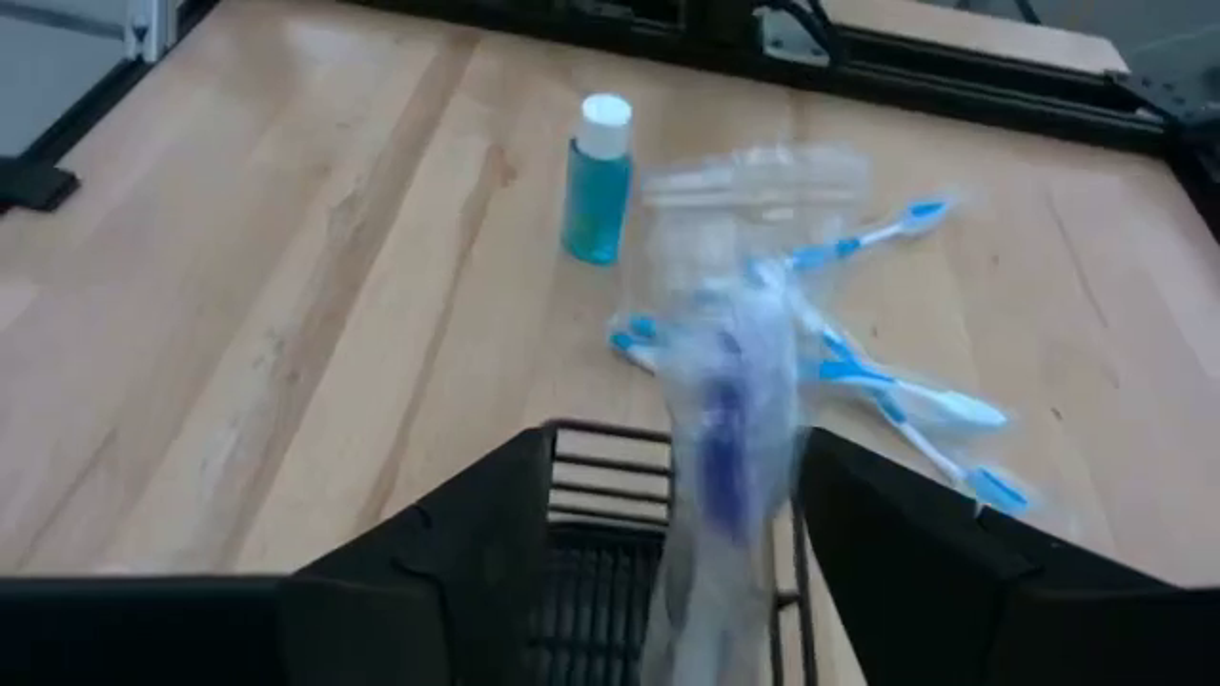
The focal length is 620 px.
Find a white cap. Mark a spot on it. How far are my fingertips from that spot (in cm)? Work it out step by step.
Where the fingertips would meet: at (674, 449), depth: about 10.9 cm
White cap: at (603, 136), depth: about 27.2 cm
Ahead = object depth - fingertip depth = 27.2 - 10.9 = 16.3 cm
Right of the fingertips: about -1.6 cm
Down from the fingertips: about -11.1 cm
Straight-line distance = sqrt(ahead^2 + right^2 + down^2) = sqrt(16.3^2 + (-1.6)^2 + (-11.1)^2) = 19.8 cm
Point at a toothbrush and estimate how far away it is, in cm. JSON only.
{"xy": [925, 212], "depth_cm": 37.3}
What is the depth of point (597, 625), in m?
0.227
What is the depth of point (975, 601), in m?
0.061
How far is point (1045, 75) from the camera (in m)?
0.478
